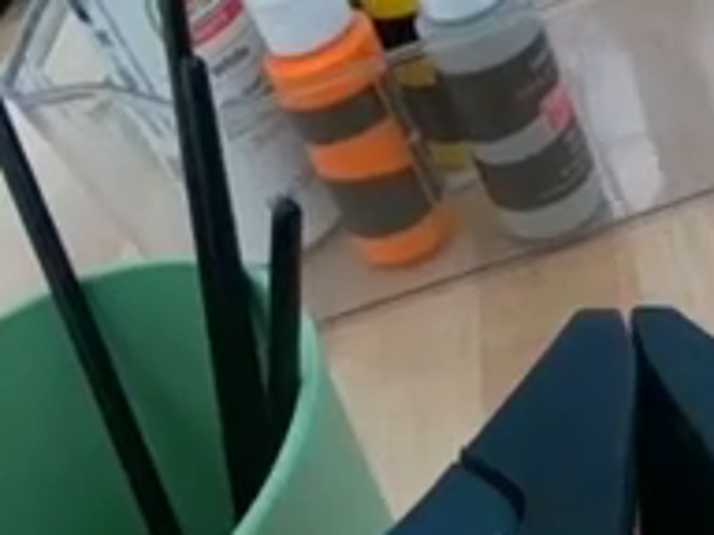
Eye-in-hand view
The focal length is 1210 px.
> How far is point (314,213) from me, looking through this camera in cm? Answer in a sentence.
Point (314,213) appears at a camera distance of 38.3cm.
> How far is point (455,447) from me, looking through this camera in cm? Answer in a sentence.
Point (455,447) appears at a camera distance of 32.8cm.
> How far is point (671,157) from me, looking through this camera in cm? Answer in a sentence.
Point (671,157) appears at a camera distance of 34.9cm.
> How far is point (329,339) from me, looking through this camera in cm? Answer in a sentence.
Point (329,339) appears at a camera distance of 38.3cm.
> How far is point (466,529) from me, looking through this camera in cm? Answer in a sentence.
Point (466,529) appears at a camera distance of 6.7cm.
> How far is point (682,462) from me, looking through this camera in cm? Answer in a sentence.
Point (682,462) appears at a camera distance of 8.2cm.
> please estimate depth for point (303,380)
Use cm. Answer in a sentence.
Point (303,380) is at a depth of 17.4cm.
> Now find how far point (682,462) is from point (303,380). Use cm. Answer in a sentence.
Point (682,462) lies at a distance from point (303,380) of about 9.7cm.
